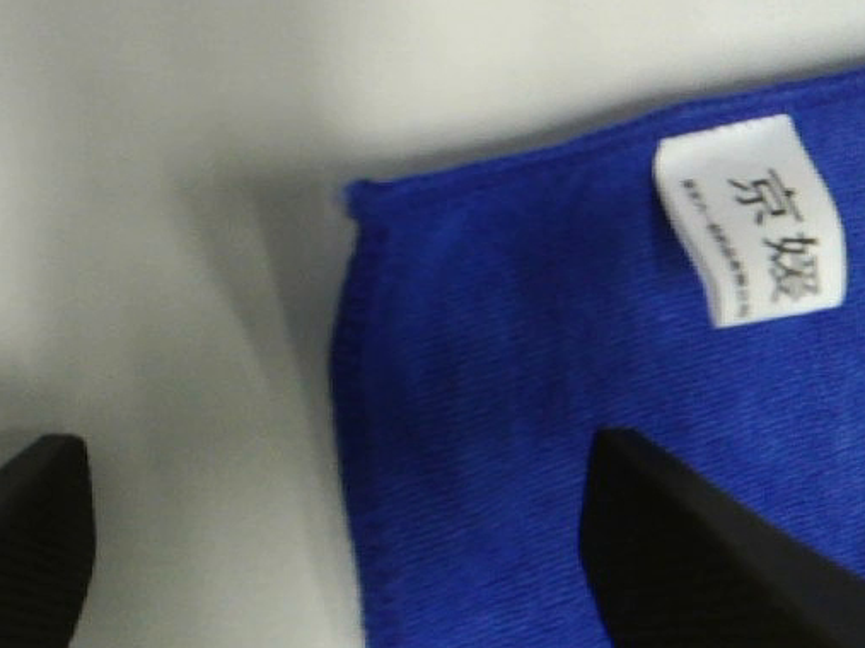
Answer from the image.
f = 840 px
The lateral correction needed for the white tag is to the right.
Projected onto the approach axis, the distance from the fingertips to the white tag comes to 1in.
